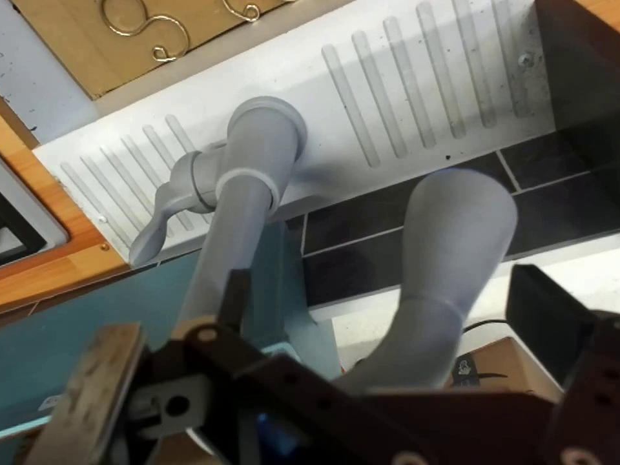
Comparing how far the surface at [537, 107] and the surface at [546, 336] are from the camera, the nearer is the surface at [546, 336].
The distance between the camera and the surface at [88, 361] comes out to 0.101 m.
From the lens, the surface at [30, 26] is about 0.373 m away.
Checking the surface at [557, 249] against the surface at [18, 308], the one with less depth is the surface at [557, 249].
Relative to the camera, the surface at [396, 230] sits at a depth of 0.282 m.
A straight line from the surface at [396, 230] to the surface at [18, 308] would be 0.368 m long.
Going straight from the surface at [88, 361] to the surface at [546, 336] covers 0.122 m.
